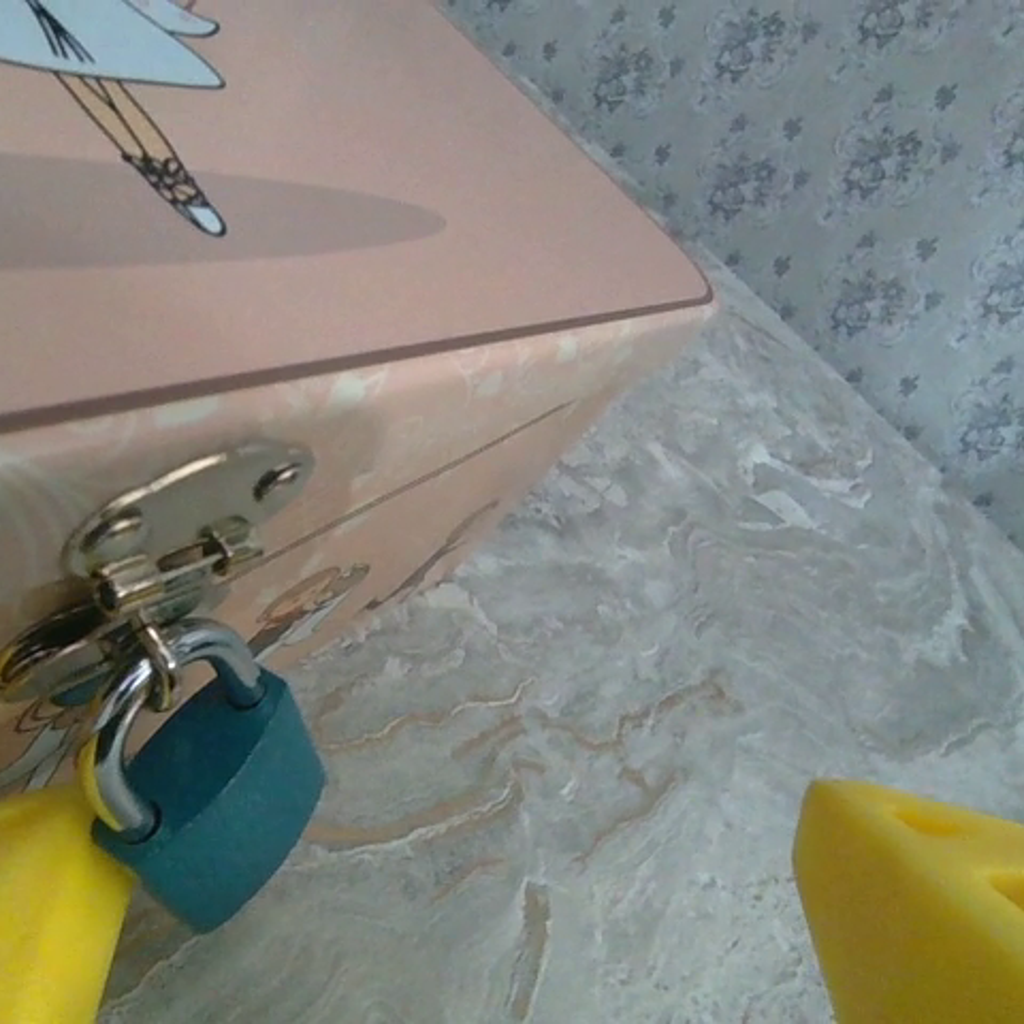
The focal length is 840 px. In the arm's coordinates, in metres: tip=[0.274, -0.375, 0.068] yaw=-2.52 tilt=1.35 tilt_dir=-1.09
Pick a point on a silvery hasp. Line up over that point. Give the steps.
Silvery hasp: pixel (173, 534)
Where the gripper would land: (279, 973)
Error right in the image: about -0.042 m
Error up in the image: about 0.003 m
Image right, in the arm's axes = (cos(yaw), sin(yaw)) = (cos(-2.52), sin(-2.52)) = (-0.813, -0.582)
Image up, in the arm's axes = (-sin(yaw), cos(yaw)) = (0.582, -0.813)
Move = error right * image right + error up * image up = -0.042 * (-0.813, -0.582) + 0.003 * (0.582, -0.813) = (0.036, 0.022) m
New position = tip + move = (0.274, -0.375) + (0.036, 0.022) = (0.310, -0.353) m
Distance to move = sqrt(0.036^2 + 0.022^2) = 0.042 m
Lined up already (within 0.02 m)? 0.042 >= 0.02, so no
